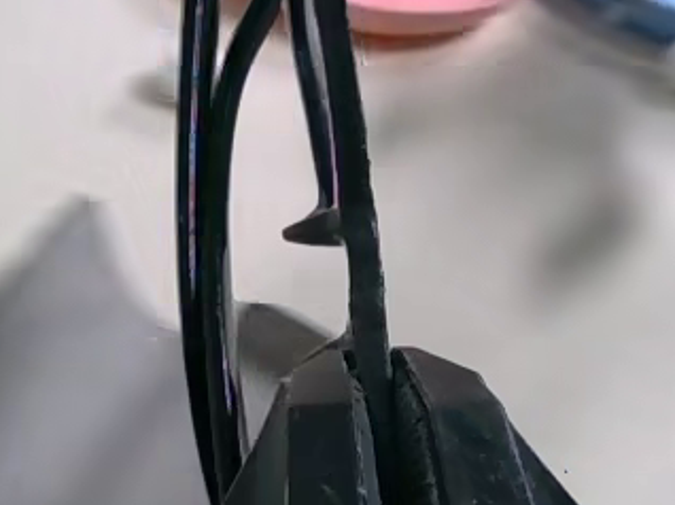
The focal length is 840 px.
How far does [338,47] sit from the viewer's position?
0.305ft

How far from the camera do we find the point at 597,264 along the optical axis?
318mm

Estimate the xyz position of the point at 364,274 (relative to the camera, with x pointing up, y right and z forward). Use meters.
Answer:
(-0.002, 0.003, 0.088)

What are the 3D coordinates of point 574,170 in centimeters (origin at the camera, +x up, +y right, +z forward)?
(3.3, 9.8, 35.7)

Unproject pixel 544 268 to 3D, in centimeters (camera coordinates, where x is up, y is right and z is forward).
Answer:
(-0.6, 7.5, 31.0)

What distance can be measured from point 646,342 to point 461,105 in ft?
0.448

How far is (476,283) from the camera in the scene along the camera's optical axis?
0.973 ft

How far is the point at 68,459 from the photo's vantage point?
0.214 m

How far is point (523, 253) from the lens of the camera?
0.313 m

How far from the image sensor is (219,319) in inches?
4.73

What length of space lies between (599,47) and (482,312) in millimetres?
213

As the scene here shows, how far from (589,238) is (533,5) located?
0.179 m

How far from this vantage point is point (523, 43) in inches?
16.74

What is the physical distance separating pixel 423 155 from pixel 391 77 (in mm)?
55

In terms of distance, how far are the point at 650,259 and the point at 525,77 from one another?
11.9 cm

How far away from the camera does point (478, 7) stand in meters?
0.401

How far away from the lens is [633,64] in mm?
434
